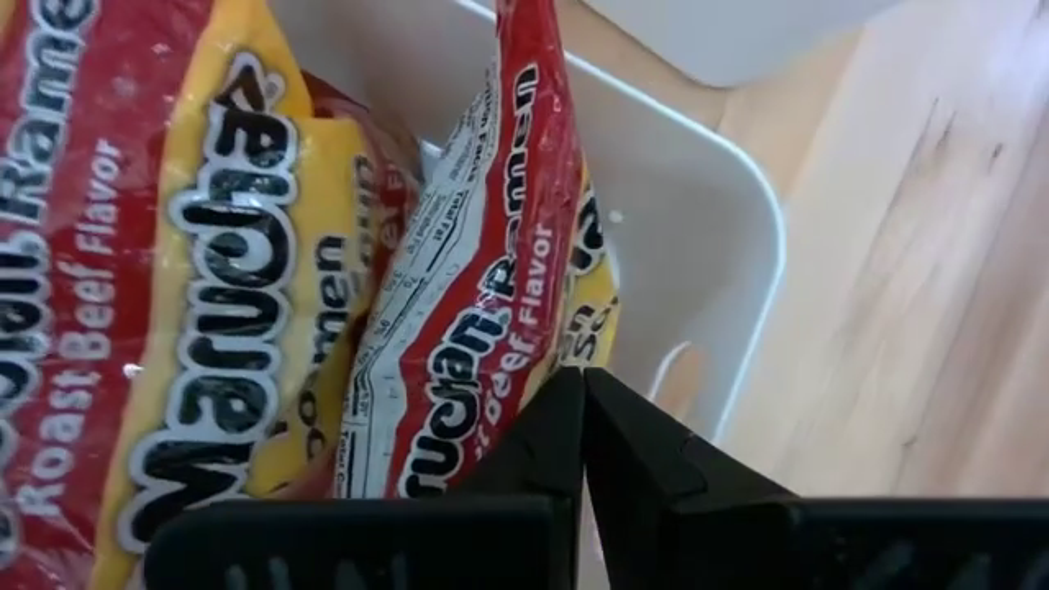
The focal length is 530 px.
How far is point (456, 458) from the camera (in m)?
0.092
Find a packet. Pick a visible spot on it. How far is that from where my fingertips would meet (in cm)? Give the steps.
Where the fingertips would meet: at (579, 392), depth: about 11.0 cm
Packet: at (497, 295), depth: about 9.3 cm
Forward = object depth - fingertip depth = 9.3 - 11.0 = -1.7 cm
Right of the fingertips: about -1.6 cm
Down from the fingertips: about -2.0 cm
Total distance = sqrt(forward^2 + right^2 + down^2) = sqrt((-1.7)^2 + (-1.6)^2 + (-2.0)^2) = 3.1 cm
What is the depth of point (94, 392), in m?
0.083
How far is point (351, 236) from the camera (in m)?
0.100
